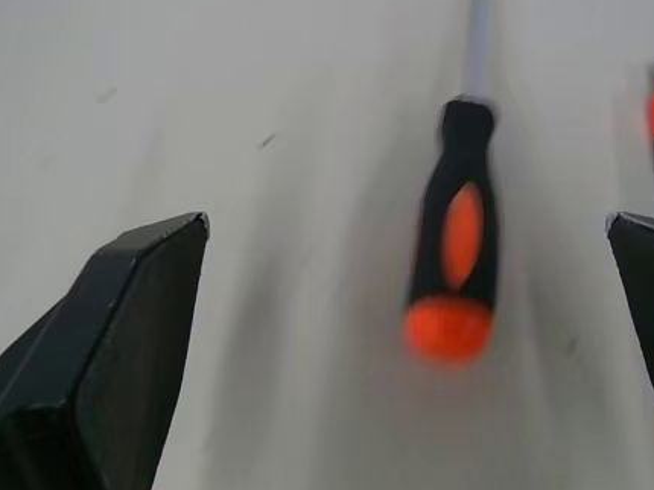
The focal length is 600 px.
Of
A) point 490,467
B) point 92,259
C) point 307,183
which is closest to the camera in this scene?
point 92,259

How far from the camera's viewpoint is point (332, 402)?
0.426ft

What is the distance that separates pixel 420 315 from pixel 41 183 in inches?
3.96

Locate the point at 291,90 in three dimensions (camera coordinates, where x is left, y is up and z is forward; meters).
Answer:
(0.010, 0.045, 0.172)

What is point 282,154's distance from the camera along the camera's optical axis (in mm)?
162

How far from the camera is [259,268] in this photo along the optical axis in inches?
5.71

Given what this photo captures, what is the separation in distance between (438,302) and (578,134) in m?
0.071

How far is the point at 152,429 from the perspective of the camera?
7.9 centimetres

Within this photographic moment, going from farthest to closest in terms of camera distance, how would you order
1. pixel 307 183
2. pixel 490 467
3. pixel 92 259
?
pixel 307 183 > pixel 490 467 > pixel 92 259

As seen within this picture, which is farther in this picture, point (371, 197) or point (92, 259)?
point (371, 197)

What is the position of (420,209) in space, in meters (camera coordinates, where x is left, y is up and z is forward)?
(-0.024, 0.009, 0.152)

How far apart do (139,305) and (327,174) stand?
91 mm

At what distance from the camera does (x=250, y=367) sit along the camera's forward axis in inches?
5.25

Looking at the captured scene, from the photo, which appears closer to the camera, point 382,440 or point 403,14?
point 382,440

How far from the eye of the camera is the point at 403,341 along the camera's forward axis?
0.137m

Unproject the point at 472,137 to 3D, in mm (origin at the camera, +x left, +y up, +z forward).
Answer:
(-39, 29, 158)

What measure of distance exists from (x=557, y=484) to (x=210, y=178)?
107 mm

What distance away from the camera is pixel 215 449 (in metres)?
0.125

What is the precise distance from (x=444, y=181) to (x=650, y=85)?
7.9cm

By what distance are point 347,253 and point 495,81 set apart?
0.239ft

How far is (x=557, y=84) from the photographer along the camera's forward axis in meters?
0.174

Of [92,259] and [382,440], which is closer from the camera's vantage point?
[92,259]

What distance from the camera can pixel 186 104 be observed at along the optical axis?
170mm
